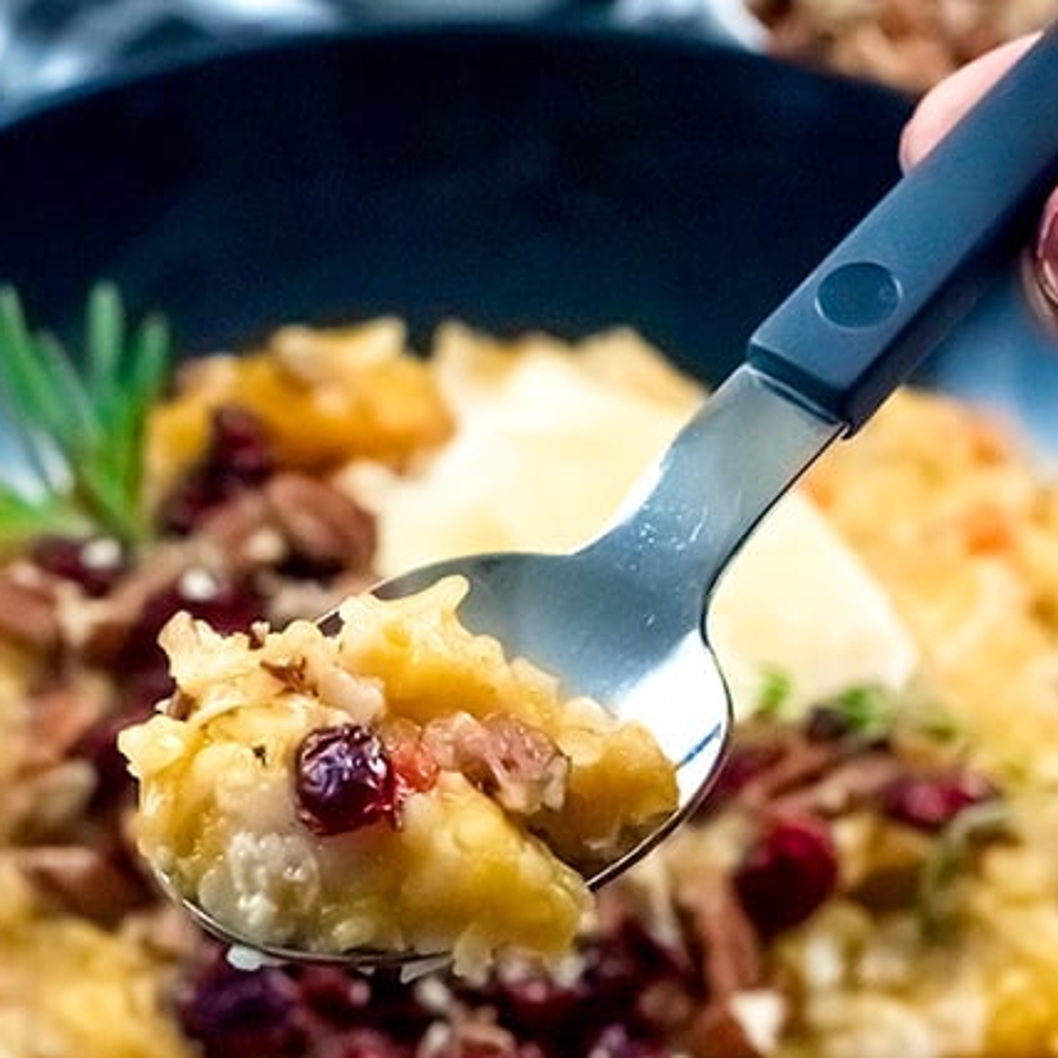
So how far away from us is the pat of butter @ (588, 467) in this picture? Answer: ~42.1 cm
How far is point (291, 707) from where the picture was taken? Answer: ~30.8 cm
How far away from the viewer does the rosemary sprig @ (53, 432) sit? Answer: ~42.2 cm
The dried cranberry @ (362, 999) is how far from the camera? Answer: ~37.9 cm
What depth would a depth sensor at the camera report for the chopped pecan @ (719, 972)? Answer: ~38.3 cm
What distance separates point (908, 6) from the camera? Answer: ~48.9 cm
